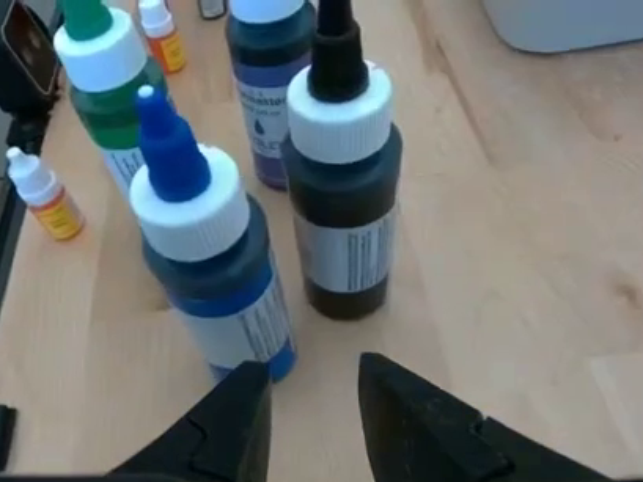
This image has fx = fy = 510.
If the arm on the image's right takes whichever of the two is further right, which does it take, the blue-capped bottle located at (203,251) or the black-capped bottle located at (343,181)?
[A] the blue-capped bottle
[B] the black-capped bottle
B
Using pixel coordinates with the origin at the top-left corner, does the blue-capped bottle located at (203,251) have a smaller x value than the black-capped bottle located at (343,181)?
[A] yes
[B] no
A
